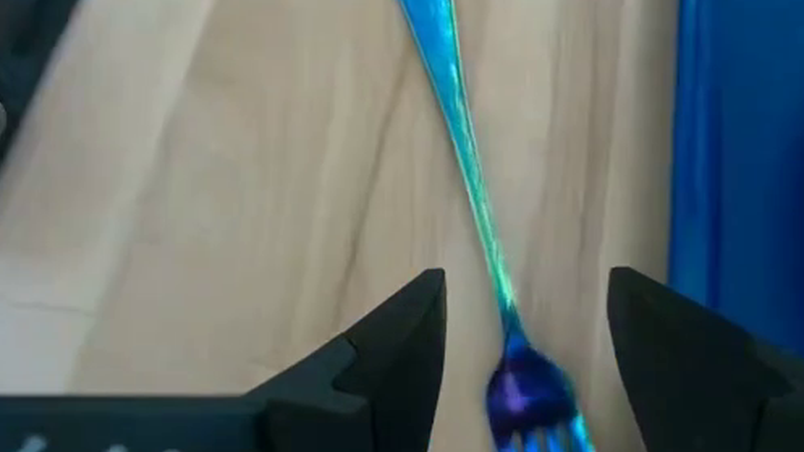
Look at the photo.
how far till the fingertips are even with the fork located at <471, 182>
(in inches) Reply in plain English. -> Still 2.3 inches.
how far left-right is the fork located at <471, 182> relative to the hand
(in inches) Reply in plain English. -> From here, 0.5 inches left.
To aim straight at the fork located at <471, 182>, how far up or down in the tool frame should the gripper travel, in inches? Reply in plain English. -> A correction of 0.1 inches up.
